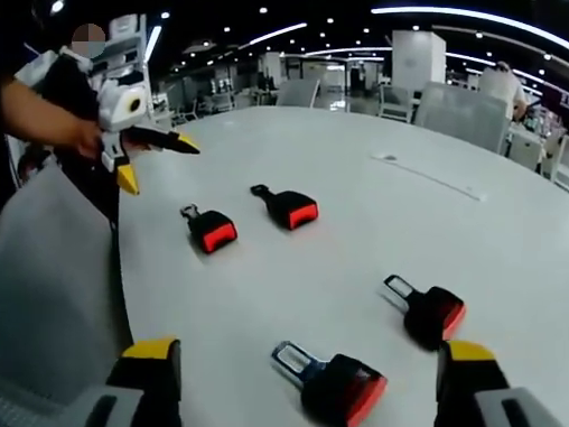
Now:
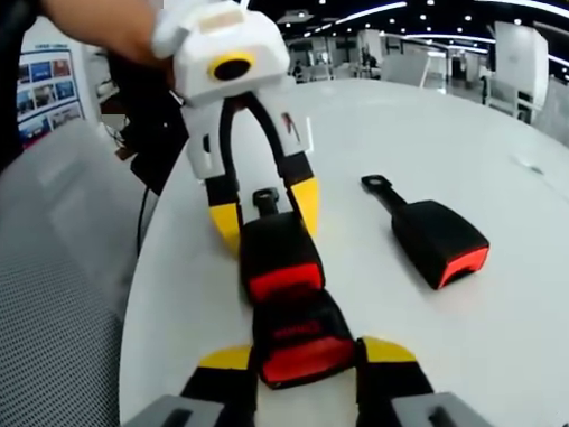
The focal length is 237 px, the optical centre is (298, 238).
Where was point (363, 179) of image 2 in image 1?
[251, 188]
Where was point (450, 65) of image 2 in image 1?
[349, 77]
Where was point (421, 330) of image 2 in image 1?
[284, 247]
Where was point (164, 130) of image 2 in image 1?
[94, 172]
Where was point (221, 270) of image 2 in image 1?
[177, 247]
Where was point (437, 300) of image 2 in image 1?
[293, 235]
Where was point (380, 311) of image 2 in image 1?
[262, 244]
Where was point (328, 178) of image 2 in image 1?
[230, 191]
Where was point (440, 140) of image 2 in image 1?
[311, 153]
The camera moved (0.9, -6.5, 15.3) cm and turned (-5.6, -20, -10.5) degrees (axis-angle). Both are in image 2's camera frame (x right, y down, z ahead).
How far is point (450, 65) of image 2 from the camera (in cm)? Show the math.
Match in image 1: (349, 77)
Lens distortion: too large to triangulate
Estimated depth ≈ 381.2 cm
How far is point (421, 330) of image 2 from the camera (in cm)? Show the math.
Match in image 1: (284, 247)
Lens distortion: too large to triangulate
Estimated depth ≈ 12.1 cm
